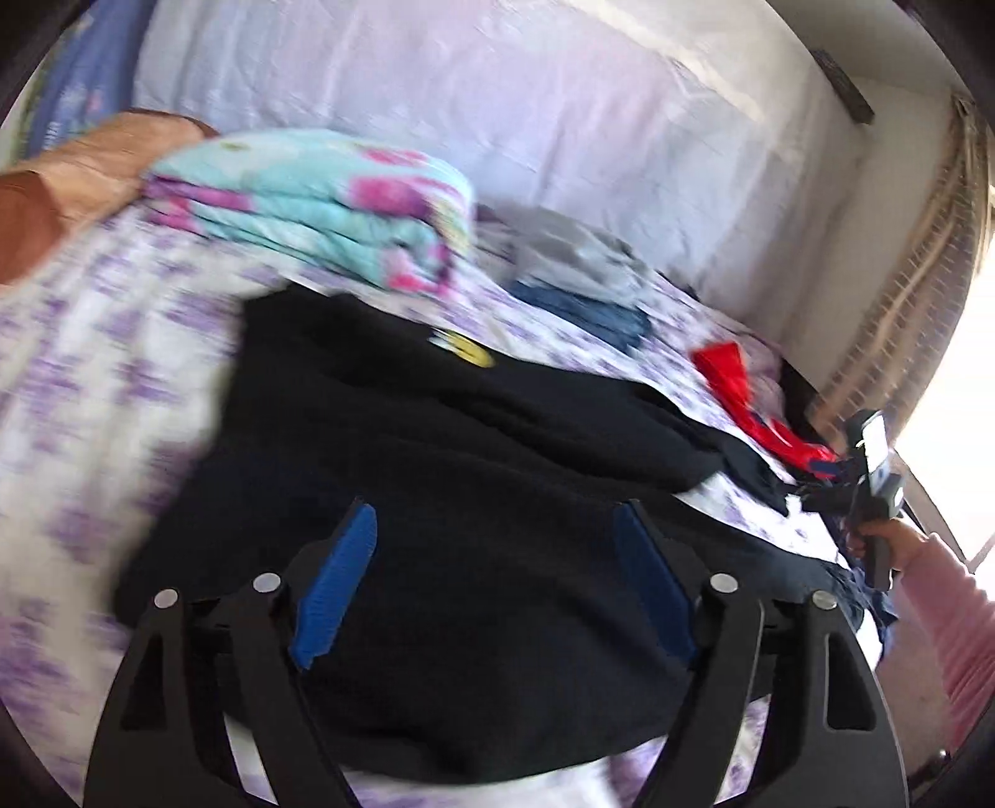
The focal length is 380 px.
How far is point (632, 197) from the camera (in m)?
0.71
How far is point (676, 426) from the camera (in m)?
0.41
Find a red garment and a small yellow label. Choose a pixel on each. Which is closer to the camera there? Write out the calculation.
Red garment: pixel (720, 363), depth ≈ 76.8 cm
Small yellow label: pixel (474, 348), depth ≈ 34.0 cm
Comparison: 34.0 < 76.8
Closer: small yellow label
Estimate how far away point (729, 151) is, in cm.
63.2
